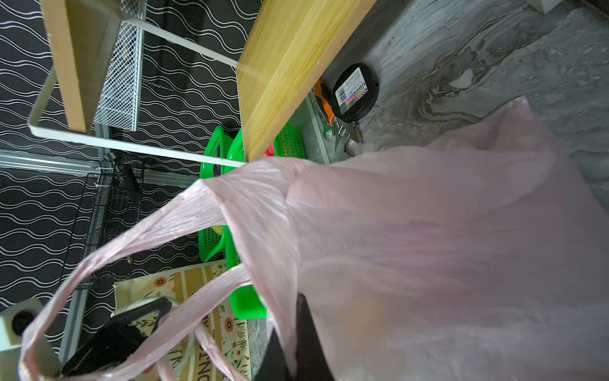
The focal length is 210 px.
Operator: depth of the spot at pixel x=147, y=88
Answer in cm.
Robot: Around 56.1cm.
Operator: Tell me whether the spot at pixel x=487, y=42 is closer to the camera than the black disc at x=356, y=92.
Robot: yes
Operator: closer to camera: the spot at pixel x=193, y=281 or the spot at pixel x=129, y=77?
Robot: The spot at pixel x=129, y=77 is the nearer one.
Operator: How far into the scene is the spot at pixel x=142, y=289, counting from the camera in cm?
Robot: 52.2cm or so.
